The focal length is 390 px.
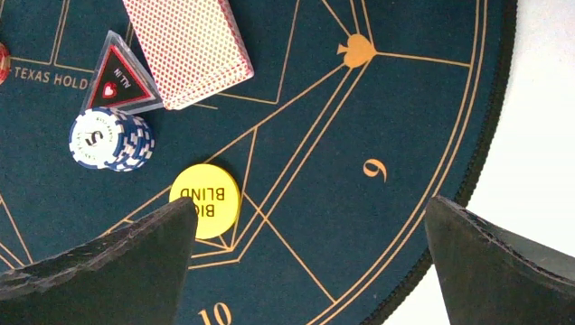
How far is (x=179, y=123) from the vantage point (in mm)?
280

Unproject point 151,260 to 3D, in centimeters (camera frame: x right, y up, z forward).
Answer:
(-3.8, -2.8, 11.3)

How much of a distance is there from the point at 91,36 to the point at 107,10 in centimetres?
2.3

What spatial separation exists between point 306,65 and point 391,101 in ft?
0.203

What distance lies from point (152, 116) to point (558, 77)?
267mm

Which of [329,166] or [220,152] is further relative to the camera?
[220,152]

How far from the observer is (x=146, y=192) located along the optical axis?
0.284 metres

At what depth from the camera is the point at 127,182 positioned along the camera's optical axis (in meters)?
0.289

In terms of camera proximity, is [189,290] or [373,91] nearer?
[373,91]

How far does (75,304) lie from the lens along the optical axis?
7.8cm

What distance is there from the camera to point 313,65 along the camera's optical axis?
0.844 ft

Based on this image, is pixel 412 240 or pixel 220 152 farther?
pixel 220 152

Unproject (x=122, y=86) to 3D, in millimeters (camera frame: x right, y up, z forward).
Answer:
(-117, 54, 283)

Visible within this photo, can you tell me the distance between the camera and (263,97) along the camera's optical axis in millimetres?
265

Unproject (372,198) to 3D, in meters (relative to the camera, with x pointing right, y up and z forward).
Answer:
(0.054, -0.022, 0.241)

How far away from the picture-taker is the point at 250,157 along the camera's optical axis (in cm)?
26.5

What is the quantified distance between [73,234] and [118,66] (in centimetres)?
12.9

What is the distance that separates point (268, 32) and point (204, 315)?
19.8 cm

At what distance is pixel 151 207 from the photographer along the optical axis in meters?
0.282

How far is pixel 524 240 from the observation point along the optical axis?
0.095 metres

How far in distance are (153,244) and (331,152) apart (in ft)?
0.508
